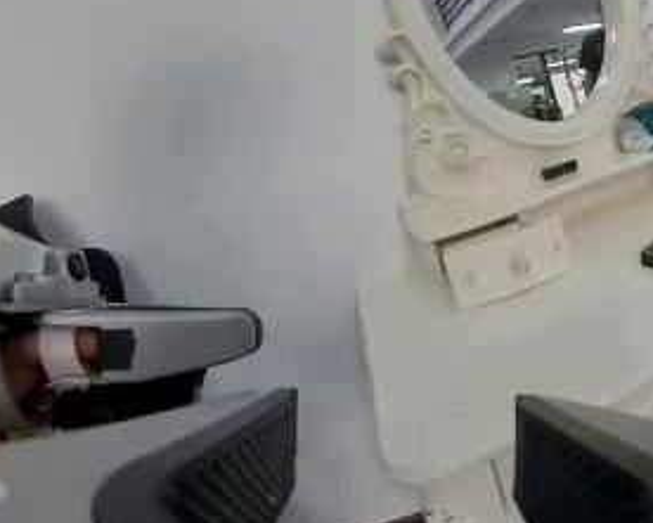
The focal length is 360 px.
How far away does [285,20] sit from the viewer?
56.9 cm

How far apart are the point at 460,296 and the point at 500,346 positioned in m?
0.101

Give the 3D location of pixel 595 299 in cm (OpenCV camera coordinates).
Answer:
(29.7, 5.0, 33.0)

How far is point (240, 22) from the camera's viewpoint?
572mm

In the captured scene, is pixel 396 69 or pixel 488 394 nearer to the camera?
pixel 488 394

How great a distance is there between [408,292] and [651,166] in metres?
0.601

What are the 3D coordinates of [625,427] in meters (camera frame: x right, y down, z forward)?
(0.062, 0.038, 0.057)

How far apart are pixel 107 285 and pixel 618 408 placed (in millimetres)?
764

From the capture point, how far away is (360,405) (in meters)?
0.744

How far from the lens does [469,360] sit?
0.338 metres

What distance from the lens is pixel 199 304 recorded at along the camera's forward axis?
699mm

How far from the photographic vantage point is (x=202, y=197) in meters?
0.651

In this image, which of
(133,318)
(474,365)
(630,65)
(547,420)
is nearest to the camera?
(547,420)

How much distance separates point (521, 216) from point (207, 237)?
55.5 centimetres

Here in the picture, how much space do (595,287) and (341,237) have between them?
43.0cm

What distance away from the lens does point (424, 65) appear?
21.03 inches

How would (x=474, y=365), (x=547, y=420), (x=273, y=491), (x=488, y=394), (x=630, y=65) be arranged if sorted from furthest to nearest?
(x=630, y=65), (x=474, y=365), (x=488, y=394), (x=273, y=491), (x=547, y=420)

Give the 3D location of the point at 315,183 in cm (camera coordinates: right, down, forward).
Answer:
(-2.1, -14.0, 63.8)

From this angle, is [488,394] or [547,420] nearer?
[547,420]

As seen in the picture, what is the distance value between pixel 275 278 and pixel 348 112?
33.4 cm

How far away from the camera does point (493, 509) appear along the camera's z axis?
28.3 centimetres

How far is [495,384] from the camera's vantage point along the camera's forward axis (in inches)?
11.48

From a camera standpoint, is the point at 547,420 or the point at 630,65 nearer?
the point at 547,420
